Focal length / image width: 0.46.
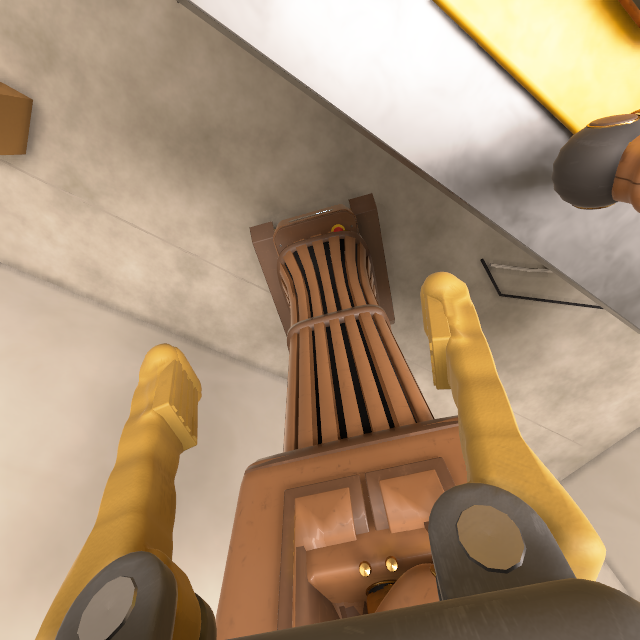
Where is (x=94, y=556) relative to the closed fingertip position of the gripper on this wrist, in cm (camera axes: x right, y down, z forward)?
(-3.9, 4.2, -7.1)

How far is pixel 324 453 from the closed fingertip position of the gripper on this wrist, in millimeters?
323

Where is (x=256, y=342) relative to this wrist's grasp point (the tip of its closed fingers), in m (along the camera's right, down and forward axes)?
(-0.296, 0.101, 1.350)

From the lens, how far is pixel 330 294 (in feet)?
2.821

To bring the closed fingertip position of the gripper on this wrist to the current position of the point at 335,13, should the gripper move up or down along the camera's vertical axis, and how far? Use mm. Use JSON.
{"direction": "up", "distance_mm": 305}

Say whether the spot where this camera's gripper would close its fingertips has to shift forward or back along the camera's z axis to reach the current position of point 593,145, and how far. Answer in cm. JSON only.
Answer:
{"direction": "forward", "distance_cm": 11.8}

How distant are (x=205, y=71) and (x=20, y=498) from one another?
127.3 cm

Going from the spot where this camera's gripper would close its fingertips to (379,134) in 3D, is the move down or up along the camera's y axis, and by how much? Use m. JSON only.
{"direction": "up", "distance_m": 0.218}

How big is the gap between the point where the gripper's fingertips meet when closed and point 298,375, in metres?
0.498

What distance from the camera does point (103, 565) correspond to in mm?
62

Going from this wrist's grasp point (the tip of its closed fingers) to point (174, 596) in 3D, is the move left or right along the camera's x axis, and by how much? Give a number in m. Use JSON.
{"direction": "left", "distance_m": 0.019}

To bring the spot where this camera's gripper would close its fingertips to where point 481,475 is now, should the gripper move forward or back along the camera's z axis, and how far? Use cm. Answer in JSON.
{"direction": "back", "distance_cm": 7.7}

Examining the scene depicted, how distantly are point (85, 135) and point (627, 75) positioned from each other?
4.510 ft

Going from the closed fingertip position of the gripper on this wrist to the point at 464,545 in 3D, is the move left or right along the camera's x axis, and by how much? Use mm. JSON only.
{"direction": "right", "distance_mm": 29}

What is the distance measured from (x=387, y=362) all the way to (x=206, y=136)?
3.303ft

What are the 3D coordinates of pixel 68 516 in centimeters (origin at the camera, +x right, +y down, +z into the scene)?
(-60.1, 47.0, 74.4)

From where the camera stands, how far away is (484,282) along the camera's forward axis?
1.396 meters

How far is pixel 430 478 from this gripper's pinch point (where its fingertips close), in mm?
293

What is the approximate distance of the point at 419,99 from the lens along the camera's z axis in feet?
1.116

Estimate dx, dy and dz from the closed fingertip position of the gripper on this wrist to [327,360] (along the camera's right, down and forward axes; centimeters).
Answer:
(2.2, 7.3, 47.7)
